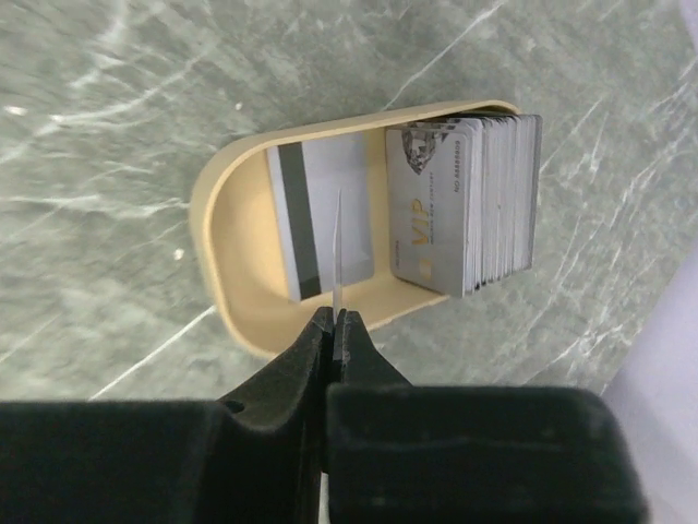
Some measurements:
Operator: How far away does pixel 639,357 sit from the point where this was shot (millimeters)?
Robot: approx. 524 mm
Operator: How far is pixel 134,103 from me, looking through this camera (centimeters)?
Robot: approx. 20.1 cm
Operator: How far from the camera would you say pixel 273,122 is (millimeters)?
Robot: approx. 233 mm
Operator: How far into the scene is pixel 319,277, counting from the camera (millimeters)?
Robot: approx. 268 mm
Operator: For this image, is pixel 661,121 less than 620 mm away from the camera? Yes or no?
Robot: yes
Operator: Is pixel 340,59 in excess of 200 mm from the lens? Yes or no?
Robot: yes
